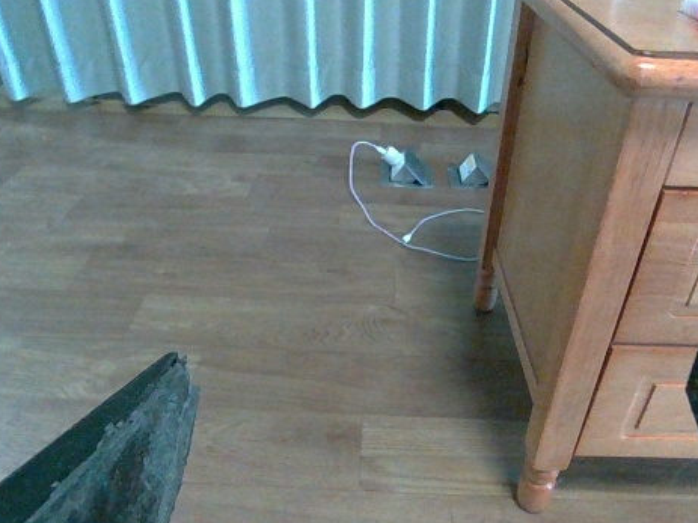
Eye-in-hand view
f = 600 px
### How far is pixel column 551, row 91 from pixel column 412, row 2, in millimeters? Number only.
1073

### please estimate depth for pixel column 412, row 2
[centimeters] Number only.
153.5

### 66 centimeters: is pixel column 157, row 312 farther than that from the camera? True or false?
True.

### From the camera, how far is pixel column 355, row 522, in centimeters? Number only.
67.4

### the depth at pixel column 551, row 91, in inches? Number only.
23.1

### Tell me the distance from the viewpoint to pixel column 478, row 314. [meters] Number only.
0.980

